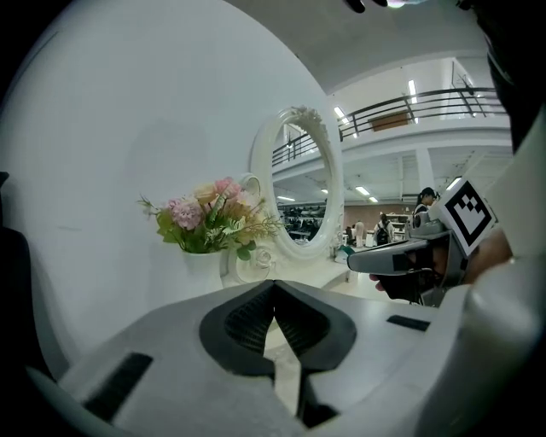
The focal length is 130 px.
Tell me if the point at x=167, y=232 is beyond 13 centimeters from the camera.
yes
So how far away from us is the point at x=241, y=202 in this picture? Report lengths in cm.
about 19.7 centimeters
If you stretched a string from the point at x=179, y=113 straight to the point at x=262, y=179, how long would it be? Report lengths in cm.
about 30.0 centimeters
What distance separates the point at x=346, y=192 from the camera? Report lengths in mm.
about 4819 millimeters
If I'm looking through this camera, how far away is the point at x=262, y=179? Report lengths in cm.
about 36.1 centimeters
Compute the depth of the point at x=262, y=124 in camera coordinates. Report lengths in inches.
about 15.8 inches
